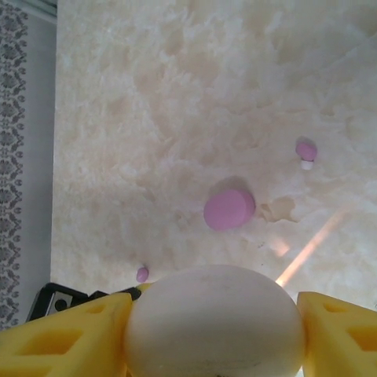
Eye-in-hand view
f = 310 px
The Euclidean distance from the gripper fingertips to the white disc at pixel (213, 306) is 15 millimeters.
